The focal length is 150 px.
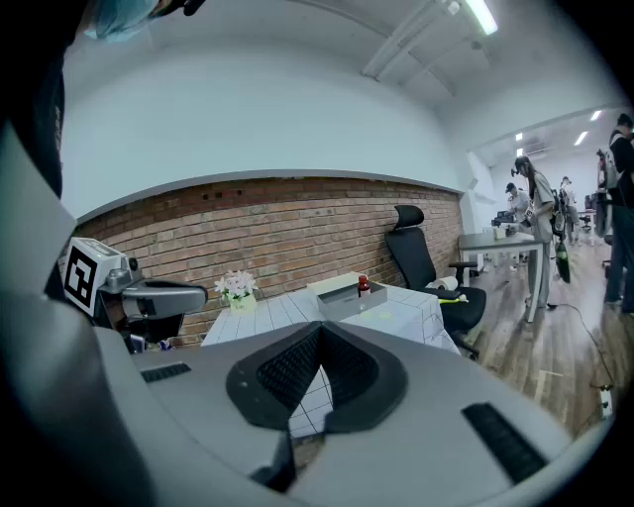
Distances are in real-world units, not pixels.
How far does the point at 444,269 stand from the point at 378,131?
1.768 m

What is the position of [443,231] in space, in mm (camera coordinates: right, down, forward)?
(1599, -247, 1593)

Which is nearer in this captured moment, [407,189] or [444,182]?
[407,189]

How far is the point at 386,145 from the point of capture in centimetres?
104.8

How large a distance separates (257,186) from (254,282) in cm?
55.5

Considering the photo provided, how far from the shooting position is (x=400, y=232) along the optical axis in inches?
44.23

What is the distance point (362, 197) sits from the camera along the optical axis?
1.093m

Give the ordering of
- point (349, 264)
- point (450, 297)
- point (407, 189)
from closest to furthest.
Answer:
point (450, 297)
point (349, 264)
point (407, 189)

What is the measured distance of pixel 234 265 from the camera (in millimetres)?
763

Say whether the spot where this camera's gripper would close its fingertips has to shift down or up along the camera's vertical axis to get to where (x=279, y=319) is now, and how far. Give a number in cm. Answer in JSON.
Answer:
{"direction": "down", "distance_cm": 21.5}

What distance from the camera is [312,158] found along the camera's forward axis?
79.5 cm

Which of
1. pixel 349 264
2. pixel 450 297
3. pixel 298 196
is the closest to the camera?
pixel 450 297

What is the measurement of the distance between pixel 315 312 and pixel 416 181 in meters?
1.473

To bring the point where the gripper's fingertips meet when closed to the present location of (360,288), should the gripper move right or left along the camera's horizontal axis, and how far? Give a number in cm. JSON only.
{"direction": "right", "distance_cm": 16.1}

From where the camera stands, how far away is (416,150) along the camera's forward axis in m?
1.235

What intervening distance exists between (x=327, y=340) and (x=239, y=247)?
825mm

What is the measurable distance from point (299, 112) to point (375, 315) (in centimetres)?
119.0

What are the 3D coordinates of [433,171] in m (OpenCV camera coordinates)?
(1.306, -0.898, 1.345)

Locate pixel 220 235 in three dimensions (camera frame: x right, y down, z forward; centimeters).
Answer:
(-54.4, -8.5, 74.0)

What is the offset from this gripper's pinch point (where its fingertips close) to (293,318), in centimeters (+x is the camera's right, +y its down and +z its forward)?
(-8.8, 20.5, 42.9)

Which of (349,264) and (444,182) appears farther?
(444,182)

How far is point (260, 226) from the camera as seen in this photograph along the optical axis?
0.821 meters

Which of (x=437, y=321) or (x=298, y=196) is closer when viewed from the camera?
(x=437, y=321)

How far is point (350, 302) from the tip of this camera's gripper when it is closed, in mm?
397

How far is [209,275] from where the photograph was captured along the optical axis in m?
0.711

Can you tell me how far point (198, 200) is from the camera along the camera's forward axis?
2.266 feet

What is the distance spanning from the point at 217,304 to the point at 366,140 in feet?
4.884
